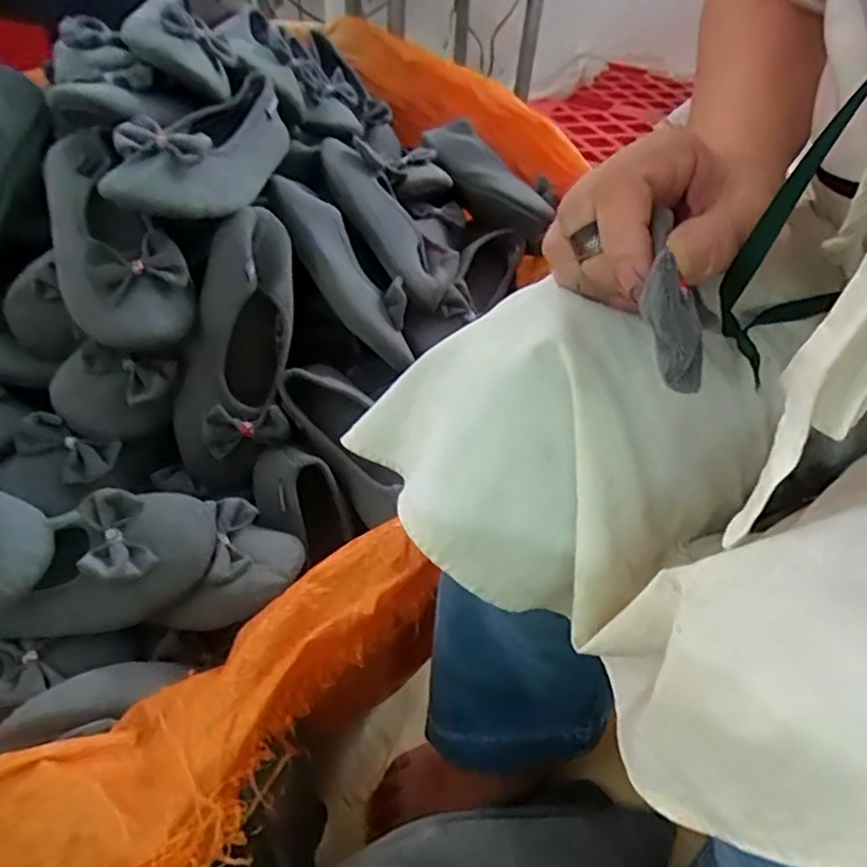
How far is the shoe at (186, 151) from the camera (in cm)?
59.2
